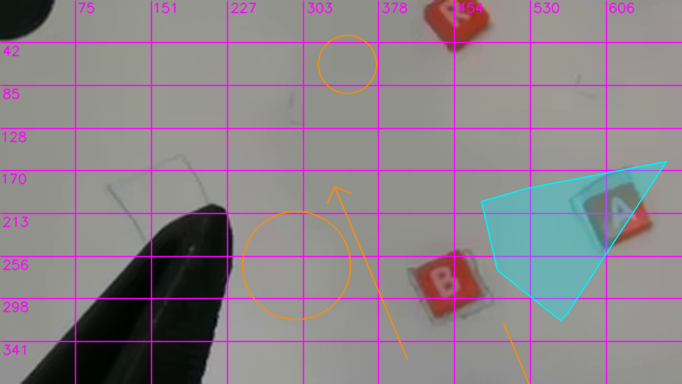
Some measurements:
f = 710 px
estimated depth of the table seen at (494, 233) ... 16.7 inches
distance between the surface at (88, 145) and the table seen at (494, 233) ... 10.0 inches
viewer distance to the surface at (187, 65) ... 18.6 inches
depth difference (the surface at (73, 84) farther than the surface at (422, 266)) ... 2.5 inches
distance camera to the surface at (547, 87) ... 17.7 inches
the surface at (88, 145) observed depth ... 18.2 inches
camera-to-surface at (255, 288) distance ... 16.8 inches
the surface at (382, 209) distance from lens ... 17.1 inches
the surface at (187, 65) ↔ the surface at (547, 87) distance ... 9.0 inches
